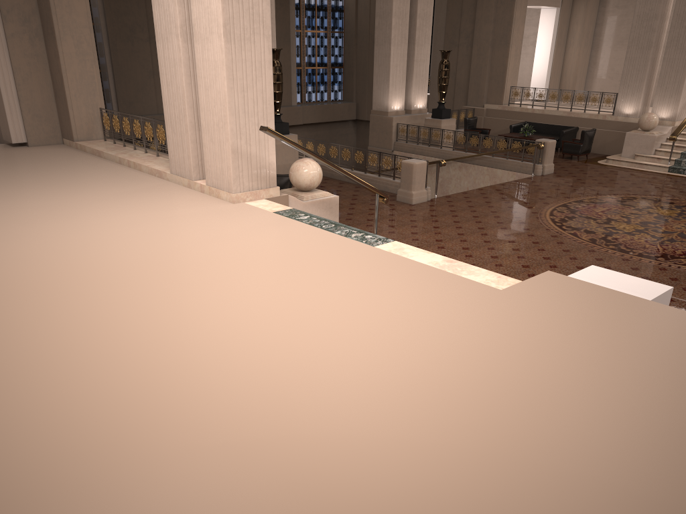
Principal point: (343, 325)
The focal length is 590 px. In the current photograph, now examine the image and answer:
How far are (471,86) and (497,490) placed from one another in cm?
2057

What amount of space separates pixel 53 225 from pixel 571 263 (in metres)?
6.94

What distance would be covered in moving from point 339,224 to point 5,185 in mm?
5199

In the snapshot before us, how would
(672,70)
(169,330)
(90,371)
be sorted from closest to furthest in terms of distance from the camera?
(90,371)
(169,330)
(672,70)

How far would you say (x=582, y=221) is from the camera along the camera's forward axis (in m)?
10.8

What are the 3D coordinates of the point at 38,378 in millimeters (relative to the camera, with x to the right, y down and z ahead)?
(-1881, 333, 3647)

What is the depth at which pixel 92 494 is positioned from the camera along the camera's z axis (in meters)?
2.72

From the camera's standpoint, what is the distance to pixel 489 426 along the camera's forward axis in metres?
3.25

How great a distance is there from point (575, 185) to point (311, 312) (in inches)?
441

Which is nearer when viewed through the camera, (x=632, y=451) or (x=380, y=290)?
(x=632, y=451)

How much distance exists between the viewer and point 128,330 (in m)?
4.28

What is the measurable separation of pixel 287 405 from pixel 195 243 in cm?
327

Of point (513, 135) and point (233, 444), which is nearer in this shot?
point (233, 444)

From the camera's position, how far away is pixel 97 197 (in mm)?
7958

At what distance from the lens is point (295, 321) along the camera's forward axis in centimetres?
445

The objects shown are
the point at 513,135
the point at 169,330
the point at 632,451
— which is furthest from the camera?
the point at 513,135

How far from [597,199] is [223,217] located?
8815 millimetres

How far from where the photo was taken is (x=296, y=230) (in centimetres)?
664

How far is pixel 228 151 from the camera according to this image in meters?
7.48

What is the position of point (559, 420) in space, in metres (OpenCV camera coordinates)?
(1.21, 0.54, 3.31)

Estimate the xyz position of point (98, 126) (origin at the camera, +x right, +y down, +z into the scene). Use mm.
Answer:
(-4867, -3937, 11731)

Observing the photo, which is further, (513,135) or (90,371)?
(513,135)

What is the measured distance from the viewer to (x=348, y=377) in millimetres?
3704
